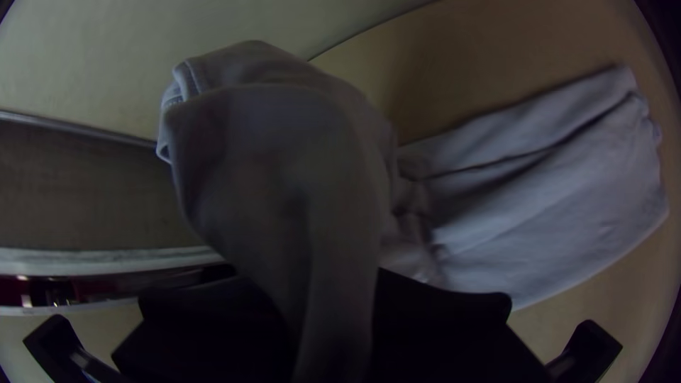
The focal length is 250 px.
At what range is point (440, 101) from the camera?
0.234 m

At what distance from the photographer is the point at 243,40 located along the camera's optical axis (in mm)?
270

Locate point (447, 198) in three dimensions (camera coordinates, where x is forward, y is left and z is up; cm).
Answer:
(21.1, -11.4, -0.4)

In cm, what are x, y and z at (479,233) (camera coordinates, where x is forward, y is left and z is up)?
(19.3, -14.3, -3.7)

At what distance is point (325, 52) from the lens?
1.020 feet

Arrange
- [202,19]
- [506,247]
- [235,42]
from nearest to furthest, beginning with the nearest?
[506,247] < [202,19] < [235,42]

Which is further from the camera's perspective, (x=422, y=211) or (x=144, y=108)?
(x=144, y=108)

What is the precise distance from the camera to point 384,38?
27.0 centimetres

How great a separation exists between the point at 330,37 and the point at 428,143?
212 millimetres

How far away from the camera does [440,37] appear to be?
0.769 ft

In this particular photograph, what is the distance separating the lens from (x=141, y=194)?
383 mm

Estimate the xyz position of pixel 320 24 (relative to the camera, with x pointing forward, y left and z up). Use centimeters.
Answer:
(27.6, 0.7, 23.2)

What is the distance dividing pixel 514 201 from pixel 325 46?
1.050 ft

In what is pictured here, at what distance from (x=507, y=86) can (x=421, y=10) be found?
0.526ft

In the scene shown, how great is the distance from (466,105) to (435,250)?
0.156 meters

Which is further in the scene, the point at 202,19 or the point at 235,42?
the point at 235,42

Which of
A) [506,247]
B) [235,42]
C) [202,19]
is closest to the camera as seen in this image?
[506,247]

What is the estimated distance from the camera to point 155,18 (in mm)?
180

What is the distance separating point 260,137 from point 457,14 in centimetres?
32.8

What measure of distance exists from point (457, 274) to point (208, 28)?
1.296 ft

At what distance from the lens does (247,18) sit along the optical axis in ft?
0.781

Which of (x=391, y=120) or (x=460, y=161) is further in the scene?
(x=391, y=120)

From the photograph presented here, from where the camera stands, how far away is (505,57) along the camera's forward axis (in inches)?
7.64
